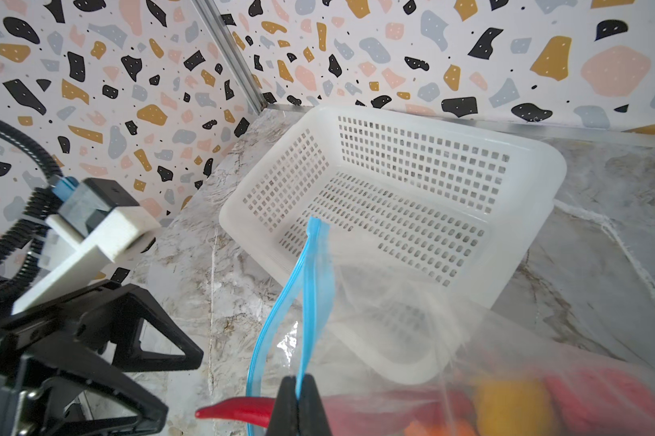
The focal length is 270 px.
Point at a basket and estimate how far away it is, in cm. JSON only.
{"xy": [449, 190], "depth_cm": 36.9}
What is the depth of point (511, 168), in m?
0.286
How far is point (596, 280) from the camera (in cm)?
27.8
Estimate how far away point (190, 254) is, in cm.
56.0
